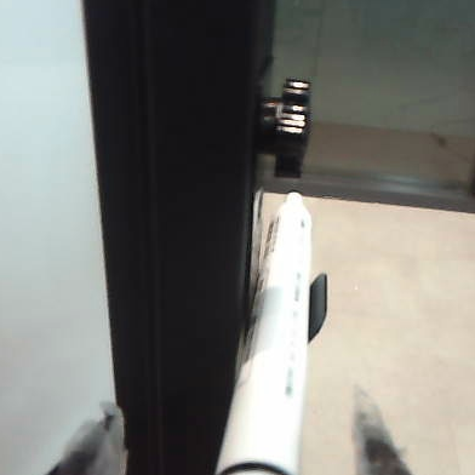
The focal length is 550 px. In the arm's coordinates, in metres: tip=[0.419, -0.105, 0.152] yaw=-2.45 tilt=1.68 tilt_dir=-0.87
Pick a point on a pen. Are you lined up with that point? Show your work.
Pen: at (274, 345)
Where the gripper would land, going straight down: (237, 444)
Gap right in the picture ≈ 0.005 m
Gap up in the picture ≈ 0.028 m
Picture right, in the arm's axes = (cos(yaw), sin(yaw)) = (cos(-2.45), sin(-2.45)) = (-0.770, -0.638)
Picture up, in the arm's axes = (-sin(yaw), cos(yaw)) = (0.638, -0.770)
Move = gap right * picture right + gap up * picture up = 0.005 * (-0.770, -0.638) + 0.028 * (0.638, -0.770) = (0.014, -0.025) m
Goal = tip + move = (0.419, -0.105) + (0.014, -0.025) = (0.433, -0.130) m
Length of the move = sqrt(0.014^2 + (-0.025)^2) = 0.029 m
Lined up (within 0.02 m)? 0.029 >= 0.02, so no
